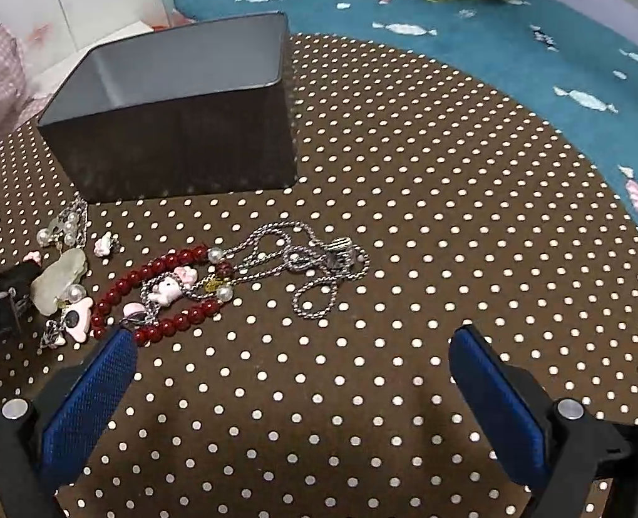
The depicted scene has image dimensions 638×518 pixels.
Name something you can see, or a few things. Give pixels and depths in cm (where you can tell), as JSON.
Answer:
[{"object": "blue cushioned bench", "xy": [575, 76], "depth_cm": 74.4}, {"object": "red bead bracelet", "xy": [168, 328]}, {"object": "silver chain necklace", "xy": [306, 263]}]

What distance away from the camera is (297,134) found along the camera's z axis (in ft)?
0.784

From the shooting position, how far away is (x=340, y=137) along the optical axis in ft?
0.773

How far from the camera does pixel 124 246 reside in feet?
0.652

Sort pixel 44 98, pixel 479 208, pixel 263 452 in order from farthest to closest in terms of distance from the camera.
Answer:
pixel 44 98 > pixel 479 208 > pixel 263 452

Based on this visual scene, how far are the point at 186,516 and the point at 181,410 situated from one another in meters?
0.048

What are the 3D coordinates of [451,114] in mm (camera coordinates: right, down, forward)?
(93, -97, 243)

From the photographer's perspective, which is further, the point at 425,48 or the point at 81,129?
the point at 425,48

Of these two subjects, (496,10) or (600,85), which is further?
(496,10)

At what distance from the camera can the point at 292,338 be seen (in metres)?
0.168

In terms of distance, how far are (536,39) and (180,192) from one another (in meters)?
1.113

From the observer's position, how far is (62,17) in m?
0.942

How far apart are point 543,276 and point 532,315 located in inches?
0.92

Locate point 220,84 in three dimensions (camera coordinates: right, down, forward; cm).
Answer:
(-4.4, -7.9, 16.0)

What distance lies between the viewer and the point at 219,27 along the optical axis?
0.656ft

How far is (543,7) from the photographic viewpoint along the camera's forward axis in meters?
0.990

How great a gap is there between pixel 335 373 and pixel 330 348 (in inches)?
0.46

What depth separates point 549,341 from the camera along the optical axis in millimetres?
156
